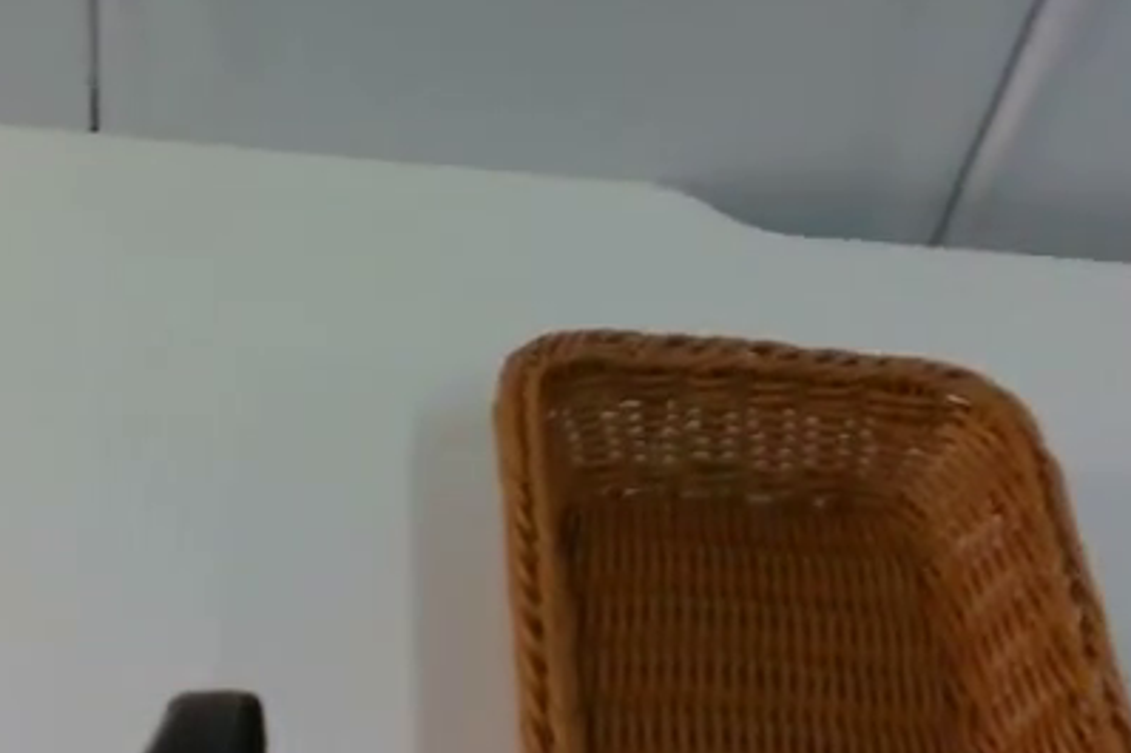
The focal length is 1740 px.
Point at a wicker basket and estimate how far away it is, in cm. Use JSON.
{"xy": [791, 672], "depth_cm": 58.2}
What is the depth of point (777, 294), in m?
0.747
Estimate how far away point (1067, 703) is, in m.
0.535
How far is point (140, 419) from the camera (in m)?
0.659
